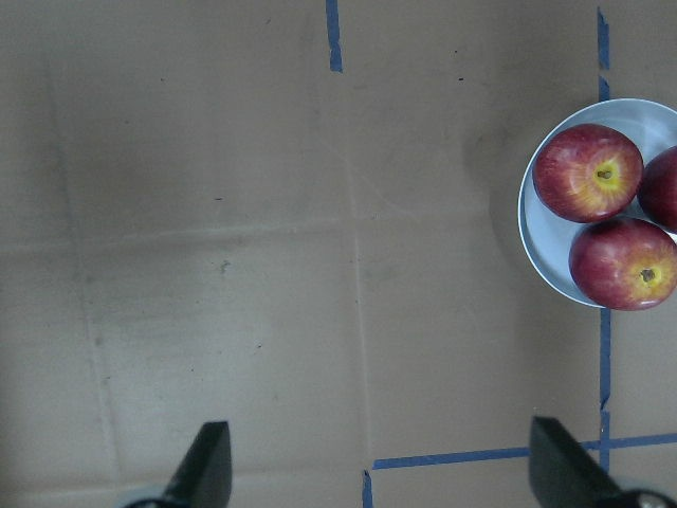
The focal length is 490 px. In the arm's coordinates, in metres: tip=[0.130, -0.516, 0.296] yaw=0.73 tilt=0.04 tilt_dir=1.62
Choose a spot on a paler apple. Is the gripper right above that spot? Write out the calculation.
Paler apple: at (588, 168)
Going straight down, the gripper lands at: (348, 295)
Offset right in the image ≈ 0.180 m
Offset up in the image ≈ 0.104 m
Image right, in the arm's axes = (cos(yaw), sin(yaw)) = (cos(0.73), sin(0.73)) = (0.745, 0.667)
Image up, in the arm's axes = (-sin(yaw), cos(yaw)) = (-0.667, 0.745)
Move = offset right × image right + offset up × image up = 0.180 × (0.745, 0.667) + 0.104 × (-0.667, 0.745) = (0.065, 0.198) m
Goal = tip + move = (0.130, -0.516) + (0.065, 0.198) = (0.195, -0.318) m
Distance to move = √(0.065² + 0.198²) = 0.208 m
Lined up (within 0.02 m)? 0.208 ≥ 0.02, so no
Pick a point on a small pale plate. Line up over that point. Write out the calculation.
Small pale plate: at (647, 122)
Going straight down, the gripper lands at: (348, 295)
Offset right in the image ≈ 0.264 m
Offset up in the image ≈ 0.149 m
Image right, in the arm's axes = (cos(yaw), sin(yaw)) = (cos(0.73), sin(0.73)) = (0.745, 0.667)
Image up, in the arm's axes = (-sin(yaw), cos(yaw)) = (-0.667, 0.745)
Move = offset right × image right + offset up × image up = 0.264 × (0.745, 0.667) + 0.149 × (-0.667, 0.745) = (0.097, 0.287) m
Goal = tip + move = (0.130, -0.516) + (0.097, 0.287) = (0.227, -0.229) m
Distance to move = √(0.097² + 0.287²) = 0.303 m
Already lined up (within 0.02 m)? 0.303 ≥ 0.02, so no
